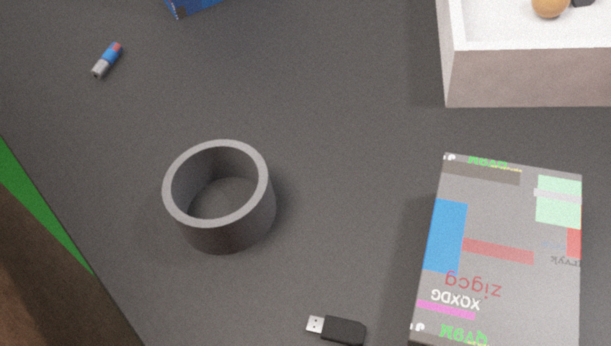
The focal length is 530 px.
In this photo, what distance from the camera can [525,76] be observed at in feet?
1.615

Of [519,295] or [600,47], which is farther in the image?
[600,47]

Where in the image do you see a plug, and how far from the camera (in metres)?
(337,329), 0.406 metres

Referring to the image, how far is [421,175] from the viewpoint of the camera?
0.489 meters

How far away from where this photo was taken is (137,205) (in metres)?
0.503

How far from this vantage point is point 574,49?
1.516ft

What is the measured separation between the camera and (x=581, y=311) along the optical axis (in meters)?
0.402

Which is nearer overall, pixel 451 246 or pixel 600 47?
pixel 451 246

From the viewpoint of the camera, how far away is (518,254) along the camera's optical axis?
37.0cm

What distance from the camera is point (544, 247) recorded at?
37.1cm

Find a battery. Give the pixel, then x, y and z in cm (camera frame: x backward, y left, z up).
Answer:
(106, 60), at (-61.3, 23.0, 12.9)

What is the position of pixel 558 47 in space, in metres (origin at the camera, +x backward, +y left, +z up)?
(-0.463, -0.221, 0.110)

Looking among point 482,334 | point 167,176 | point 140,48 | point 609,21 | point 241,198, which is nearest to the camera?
point 482,334

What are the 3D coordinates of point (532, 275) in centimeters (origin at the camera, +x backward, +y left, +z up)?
(-36.0, -15.4, -7.0)

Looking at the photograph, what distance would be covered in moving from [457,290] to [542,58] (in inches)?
9.46

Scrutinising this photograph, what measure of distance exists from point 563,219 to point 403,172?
0.493ft

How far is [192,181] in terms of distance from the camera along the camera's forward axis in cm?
49.0

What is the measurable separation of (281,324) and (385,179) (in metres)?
0.163

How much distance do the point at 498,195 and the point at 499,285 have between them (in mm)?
73
